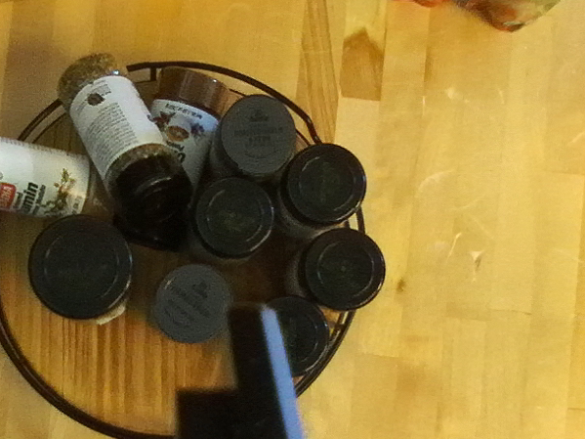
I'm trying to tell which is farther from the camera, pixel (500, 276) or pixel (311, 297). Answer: pixel (500, 276)
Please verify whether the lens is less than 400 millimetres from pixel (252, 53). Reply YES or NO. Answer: NO
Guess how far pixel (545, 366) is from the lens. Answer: 704 millimetres
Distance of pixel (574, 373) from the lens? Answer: 706 millimetres
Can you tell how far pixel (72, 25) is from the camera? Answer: 687 millimetres
